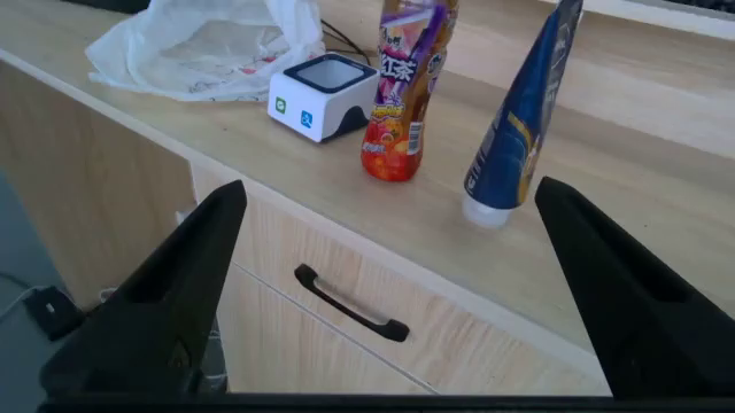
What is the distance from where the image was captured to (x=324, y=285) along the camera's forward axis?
39.7 centimetres

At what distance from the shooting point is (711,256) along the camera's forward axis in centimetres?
39.7

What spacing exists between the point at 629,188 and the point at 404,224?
324 mm

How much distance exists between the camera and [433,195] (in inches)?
15.99

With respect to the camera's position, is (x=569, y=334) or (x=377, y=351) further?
(x=377, y=351)

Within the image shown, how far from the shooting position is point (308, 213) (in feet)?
1.181

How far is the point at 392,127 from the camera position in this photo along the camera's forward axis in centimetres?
36.5

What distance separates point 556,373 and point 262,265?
0.313 metres

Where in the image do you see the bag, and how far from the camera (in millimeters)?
(196, 46), 643 millimeters

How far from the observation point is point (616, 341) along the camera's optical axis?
3.30 inches

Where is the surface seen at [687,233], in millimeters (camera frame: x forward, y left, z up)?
(423, -362, -30)

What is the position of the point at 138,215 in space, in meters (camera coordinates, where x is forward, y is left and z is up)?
(1.291, 0.774, -0.029)

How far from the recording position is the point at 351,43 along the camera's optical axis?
78.5cm

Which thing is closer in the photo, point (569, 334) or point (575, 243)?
point (575, 243)

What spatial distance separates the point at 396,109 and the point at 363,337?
23.8 centimetres

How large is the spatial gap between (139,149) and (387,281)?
114.5 cm

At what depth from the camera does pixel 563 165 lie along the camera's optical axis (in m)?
0.501
